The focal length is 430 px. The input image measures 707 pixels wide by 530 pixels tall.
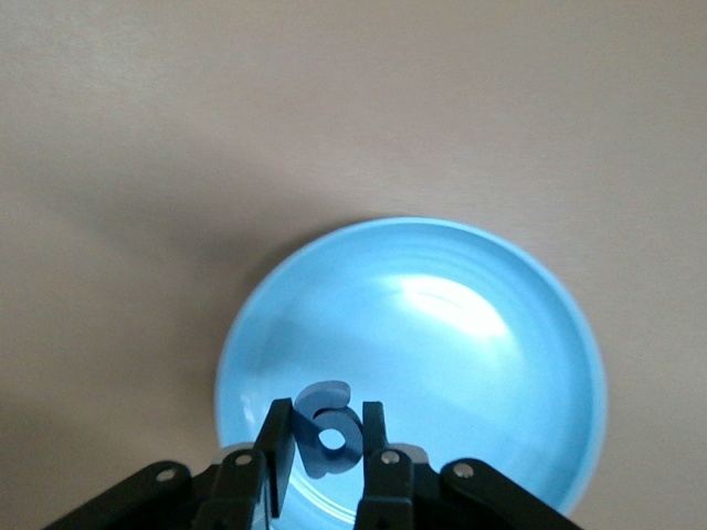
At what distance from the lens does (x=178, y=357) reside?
240 millimetres

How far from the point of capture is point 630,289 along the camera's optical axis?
236 millimetres

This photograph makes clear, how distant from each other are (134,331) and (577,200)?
256 millimetres

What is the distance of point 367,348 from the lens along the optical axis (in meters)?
0.235

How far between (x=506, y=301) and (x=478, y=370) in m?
0.041

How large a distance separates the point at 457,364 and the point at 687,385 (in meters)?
0.132

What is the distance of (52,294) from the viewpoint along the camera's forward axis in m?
0.237

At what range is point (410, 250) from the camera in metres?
0.226

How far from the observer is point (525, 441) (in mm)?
237

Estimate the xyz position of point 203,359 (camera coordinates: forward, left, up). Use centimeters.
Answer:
(24.0, 8.6, -5.2)

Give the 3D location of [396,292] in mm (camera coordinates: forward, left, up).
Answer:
(232, -22, -14)

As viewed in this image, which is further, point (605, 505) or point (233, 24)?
point (605, 505)

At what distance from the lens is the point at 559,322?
0.727ft

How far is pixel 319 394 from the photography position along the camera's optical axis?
0.487ft

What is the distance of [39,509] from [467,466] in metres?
0.271

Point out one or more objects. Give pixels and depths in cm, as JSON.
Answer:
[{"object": "dark blue letter", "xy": [328, 438], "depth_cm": 15.7}]
